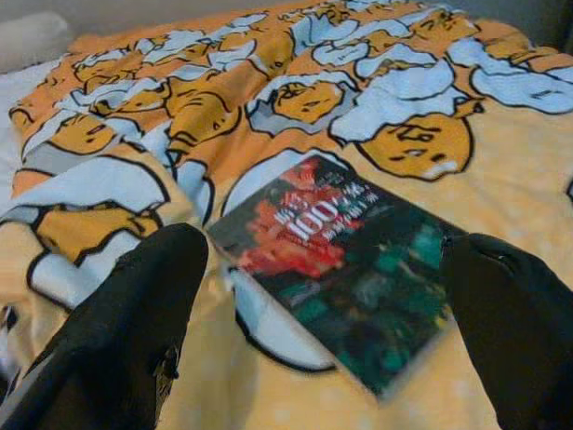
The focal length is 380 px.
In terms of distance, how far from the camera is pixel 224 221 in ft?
1.11

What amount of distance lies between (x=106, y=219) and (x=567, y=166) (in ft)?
1.31

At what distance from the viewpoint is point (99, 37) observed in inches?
39.97

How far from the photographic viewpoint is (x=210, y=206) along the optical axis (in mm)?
378

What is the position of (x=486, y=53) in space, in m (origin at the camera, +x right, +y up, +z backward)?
(0.296, 0.239, -0.552)

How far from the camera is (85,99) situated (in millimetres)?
672

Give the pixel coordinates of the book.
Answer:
(341,263)

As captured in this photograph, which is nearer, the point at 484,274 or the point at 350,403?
the point at 484,274

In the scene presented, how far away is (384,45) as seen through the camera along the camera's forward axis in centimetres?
65.6

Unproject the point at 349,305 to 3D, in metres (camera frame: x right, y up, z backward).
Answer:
(0.044, -0.063, -0.262)

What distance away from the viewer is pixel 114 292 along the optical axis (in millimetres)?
68

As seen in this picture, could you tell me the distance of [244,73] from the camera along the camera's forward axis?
59.6 cm

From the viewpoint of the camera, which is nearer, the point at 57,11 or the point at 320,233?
the point at 320,233

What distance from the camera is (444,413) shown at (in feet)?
0.68

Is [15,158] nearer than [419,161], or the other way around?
[419,161]

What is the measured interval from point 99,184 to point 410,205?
0.28 m

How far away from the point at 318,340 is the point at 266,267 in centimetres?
7.4

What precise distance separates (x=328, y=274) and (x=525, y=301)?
0.22 metres
